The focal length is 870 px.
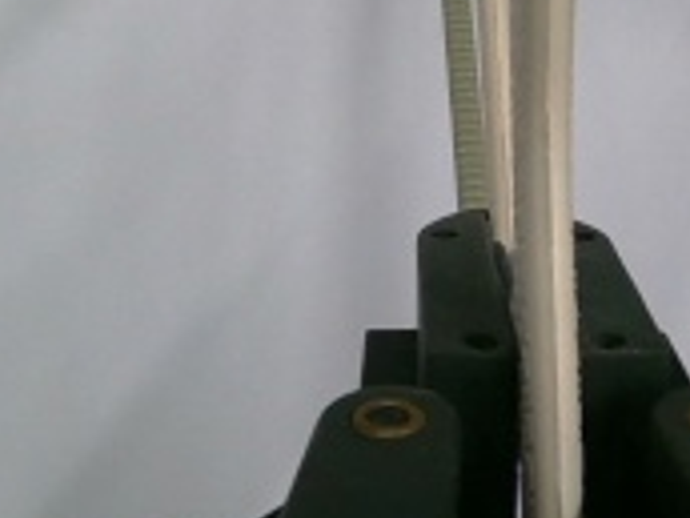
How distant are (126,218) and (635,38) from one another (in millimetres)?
145

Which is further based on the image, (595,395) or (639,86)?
(639,86)

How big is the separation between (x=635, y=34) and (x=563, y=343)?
0.609 ft

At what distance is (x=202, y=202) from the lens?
190mm

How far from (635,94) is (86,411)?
157mm

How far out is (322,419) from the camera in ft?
0.254

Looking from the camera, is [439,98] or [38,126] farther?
[439,98]

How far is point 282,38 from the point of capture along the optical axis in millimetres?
213

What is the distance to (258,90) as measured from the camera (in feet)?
0.674

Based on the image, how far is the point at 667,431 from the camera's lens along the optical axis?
73mm

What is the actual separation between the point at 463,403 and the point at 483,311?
0.013 metres

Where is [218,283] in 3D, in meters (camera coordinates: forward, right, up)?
(0.184, -0.025, -0.005)

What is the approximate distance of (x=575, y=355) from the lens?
0.254ft

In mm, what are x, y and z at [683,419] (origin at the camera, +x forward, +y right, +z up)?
(74, 30, -14)

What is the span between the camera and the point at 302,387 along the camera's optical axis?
0.177 metres

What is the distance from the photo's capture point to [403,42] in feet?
0.721

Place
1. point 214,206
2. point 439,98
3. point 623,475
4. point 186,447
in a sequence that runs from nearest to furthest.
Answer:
1. point 623,475
2. point 186,447
3. point 214,206
4. point 439,98

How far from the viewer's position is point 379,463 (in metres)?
0.071

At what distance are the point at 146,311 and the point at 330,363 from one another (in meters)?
0.038

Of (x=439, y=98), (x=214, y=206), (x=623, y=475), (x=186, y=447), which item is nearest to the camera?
(x=623, y=475)

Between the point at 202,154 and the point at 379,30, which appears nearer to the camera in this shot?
the point at 202,154

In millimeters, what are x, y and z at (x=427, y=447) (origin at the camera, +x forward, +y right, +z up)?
(73, 7, -16)
